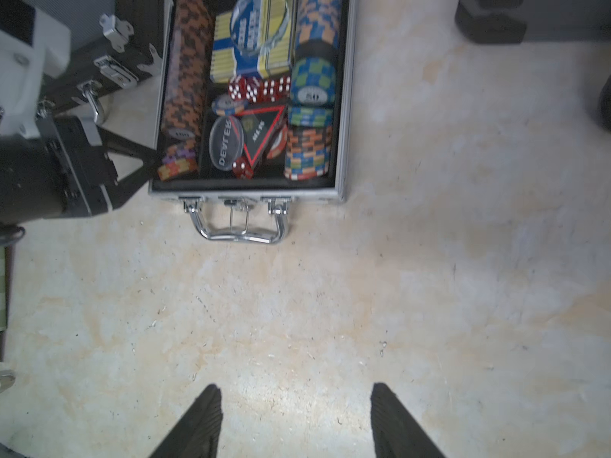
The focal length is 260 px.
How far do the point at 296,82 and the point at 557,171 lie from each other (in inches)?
7.97

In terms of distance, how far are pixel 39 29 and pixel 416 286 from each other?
1.058ft

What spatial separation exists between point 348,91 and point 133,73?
0.27 metres

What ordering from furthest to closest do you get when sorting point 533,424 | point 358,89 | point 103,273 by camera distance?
point 103,273 → point 358,89 → point 533,424

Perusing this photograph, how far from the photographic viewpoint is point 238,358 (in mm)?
250

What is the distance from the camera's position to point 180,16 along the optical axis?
0.836 ft

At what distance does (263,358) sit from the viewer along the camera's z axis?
242mm

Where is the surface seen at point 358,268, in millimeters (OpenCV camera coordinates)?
(46, 33, 224)

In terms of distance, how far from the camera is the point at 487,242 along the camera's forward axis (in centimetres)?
19.8

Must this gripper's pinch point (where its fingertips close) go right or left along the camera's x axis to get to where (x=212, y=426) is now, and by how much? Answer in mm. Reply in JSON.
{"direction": "left", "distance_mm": 28}

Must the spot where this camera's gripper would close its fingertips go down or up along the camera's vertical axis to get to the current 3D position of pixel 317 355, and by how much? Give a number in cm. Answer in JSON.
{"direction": "down", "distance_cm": 5.2}

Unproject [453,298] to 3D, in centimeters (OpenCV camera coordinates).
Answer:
(11.4, 5.0, 20.0)

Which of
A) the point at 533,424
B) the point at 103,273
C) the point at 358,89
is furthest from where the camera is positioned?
the point at 103,273

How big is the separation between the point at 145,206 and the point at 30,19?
0.17 meters

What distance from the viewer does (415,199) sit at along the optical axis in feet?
0.71

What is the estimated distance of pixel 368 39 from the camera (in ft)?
0.79

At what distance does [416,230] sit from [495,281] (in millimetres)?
65

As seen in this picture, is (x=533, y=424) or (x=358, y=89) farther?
(x=358, y=89)

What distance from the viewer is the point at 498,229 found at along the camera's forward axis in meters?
0.20

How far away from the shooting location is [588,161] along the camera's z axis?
0.606 ft

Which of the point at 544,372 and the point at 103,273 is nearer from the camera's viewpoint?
the point at 544,372

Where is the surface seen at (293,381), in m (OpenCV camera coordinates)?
(-0.011, 0.131, 0.231)

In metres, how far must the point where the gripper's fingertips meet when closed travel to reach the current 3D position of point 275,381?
0.17

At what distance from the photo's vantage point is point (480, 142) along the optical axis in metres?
0.21

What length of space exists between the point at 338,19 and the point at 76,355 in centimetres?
46.3

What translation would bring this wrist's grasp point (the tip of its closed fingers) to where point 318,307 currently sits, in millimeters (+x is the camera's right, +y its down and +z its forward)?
(13, 13, 138)

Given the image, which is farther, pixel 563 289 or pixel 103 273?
pixel 103 273
